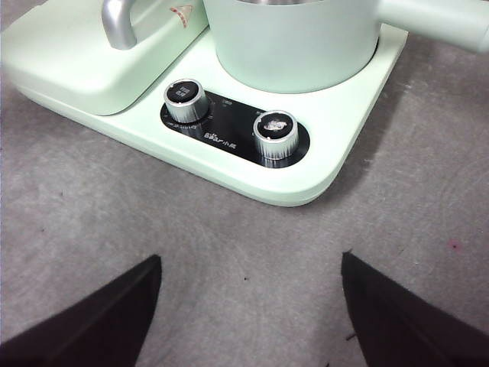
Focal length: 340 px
Suppose a light puff of air blows the knob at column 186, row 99 slightly toward the camera's left. Do the knob and the lid end up closer together or further apart?
closer together
Along the camera's left-right direction, which way would the lid have to move to get closer to the knob: right or left?
right
